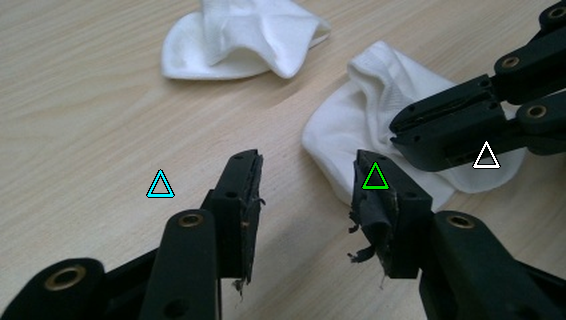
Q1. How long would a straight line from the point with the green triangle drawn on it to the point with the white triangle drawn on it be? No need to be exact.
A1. about 6 centimetres

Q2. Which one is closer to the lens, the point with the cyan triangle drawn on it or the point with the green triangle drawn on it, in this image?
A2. the point with the green triangle drawn on it

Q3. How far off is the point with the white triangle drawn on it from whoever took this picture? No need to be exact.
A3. about 11 centimetres

